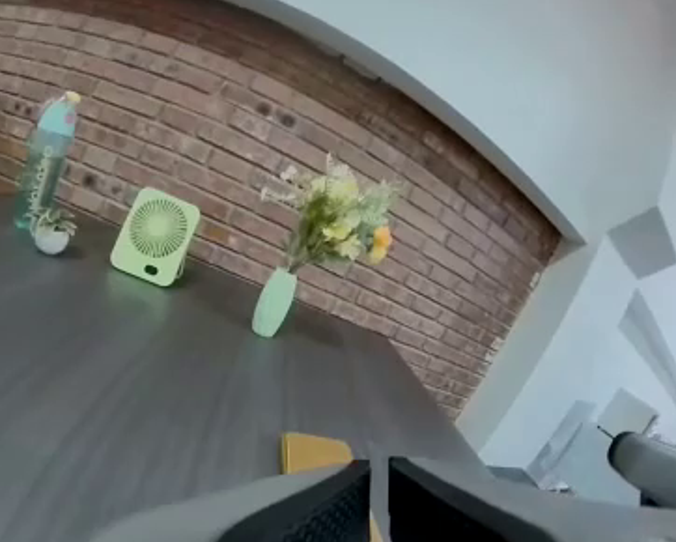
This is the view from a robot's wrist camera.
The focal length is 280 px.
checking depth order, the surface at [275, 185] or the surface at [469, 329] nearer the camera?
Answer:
The surface at [275, 185] is nearer.
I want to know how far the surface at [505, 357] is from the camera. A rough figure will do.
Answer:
The camera is 0.95 m from the surface at [505, 357].
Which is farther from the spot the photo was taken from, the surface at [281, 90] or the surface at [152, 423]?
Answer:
My answer is the surface at [281, 90].
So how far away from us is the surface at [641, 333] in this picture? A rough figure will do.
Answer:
The depth is 1.17 m.
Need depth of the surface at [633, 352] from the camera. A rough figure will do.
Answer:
It's 1.24 m away.
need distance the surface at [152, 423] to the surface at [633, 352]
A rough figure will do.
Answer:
That's roughly 2.44 m.
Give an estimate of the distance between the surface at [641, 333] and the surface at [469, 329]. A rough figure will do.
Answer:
Close to 1.47 m.
